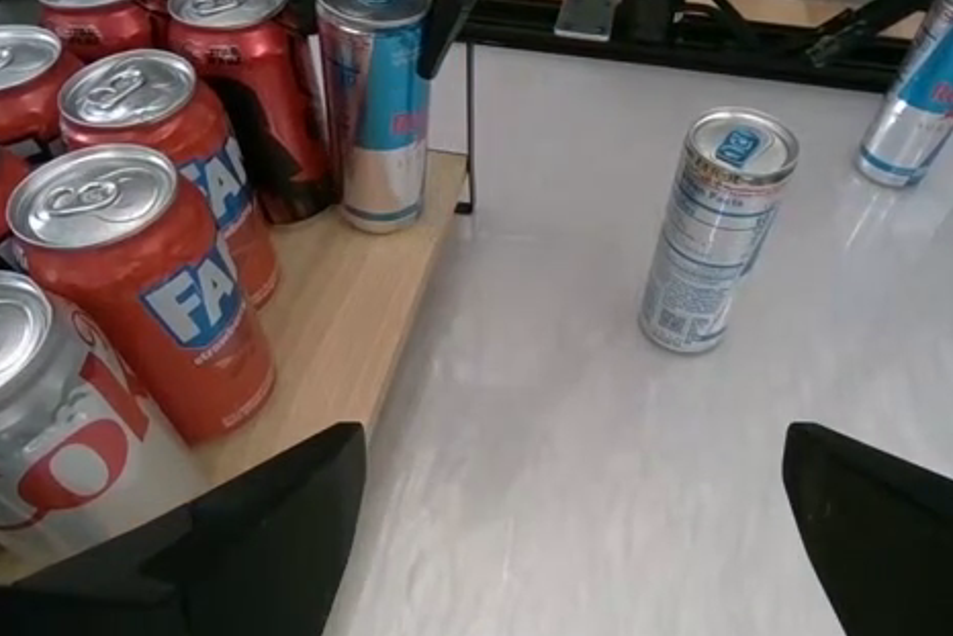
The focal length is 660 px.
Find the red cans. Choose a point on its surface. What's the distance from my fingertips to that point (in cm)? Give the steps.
Where the fingertips would meet: pixel (570, 450), depth ≈ 11.0 cm
Red cans: pixel (158, 266), depth ≈ 22.1 cm
Forward = object depth - fingertip depth = 22.1 - 11.0 = 11.1 cm
Right of the fingertips ≈ -12.8 cm
Down from the fingertips ≈ -4.2 cm
Total distance = √(forward² + right² + down²) = √(11.1² + (-12.8)² + (-4.2)²) = 17.5 cm
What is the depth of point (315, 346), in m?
0.33
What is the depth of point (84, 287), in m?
0.21
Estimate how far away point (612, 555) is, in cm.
31.8
